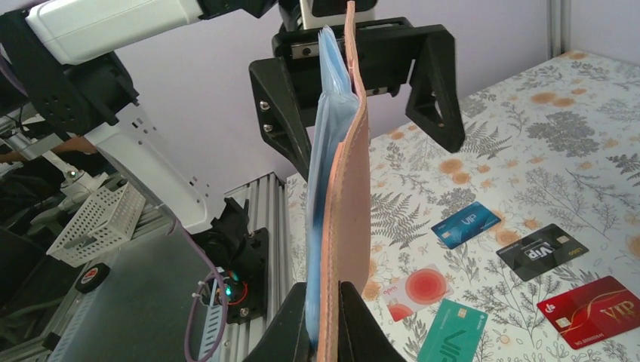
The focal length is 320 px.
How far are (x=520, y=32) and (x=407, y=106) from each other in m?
0.649

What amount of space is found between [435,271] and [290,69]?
345 millimetres

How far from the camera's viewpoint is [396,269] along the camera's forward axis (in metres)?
0.472

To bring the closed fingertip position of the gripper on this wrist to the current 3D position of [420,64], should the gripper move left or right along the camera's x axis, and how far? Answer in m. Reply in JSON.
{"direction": "right", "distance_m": 0.068}

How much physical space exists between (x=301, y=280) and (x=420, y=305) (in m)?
0.196

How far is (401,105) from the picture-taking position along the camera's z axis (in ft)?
2.500

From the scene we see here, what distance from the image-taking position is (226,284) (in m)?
0.549

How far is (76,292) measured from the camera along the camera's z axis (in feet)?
2.637

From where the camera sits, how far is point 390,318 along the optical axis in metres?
0.421

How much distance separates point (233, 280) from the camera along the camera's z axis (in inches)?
21.78

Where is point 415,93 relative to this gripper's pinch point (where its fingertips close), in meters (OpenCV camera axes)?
(0.068, -0.101, 0.144)

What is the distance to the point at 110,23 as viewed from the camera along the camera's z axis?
30.3cm

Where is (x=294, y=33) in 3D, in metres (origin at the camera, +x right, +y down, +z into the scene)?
(-0.018, -0.101, 0.216)

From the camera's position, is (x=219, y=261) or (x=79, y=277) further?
(x=79, y=277)

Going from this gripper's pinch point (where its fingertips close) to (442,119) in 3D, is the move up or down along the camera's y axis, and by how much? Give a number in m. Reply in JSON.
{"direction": "up", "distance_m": 0.076}

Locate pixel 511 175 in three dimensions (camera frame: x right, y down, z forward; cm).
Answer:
(30.3, -1.4, 51.3)

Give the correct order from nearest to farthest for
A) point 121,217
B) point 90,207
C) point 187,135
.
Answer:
1. point 187,135
2. point 121,217
3. point 90,207

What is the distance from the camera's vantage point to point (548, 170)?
0.492m

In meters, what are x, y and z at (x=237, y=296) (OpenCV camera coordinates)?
(-0.139, 0.187, 0.534)

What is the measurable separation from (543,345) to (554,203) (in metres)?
0.204

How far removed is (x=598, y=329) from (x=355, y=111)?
0.390 m

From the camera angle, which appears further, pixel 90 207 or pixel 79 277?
pixel 90 207

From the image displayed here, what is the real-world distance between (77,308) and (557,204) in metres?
0.986

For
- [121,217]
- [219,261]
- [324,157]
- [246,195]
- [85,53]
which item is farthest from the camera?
[121,217]

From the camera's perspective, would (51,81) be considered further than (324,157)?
Yes

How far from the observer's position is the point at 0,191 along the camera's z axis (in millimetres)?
1556

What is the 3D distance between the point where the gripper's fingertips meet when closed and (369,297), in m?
0.389
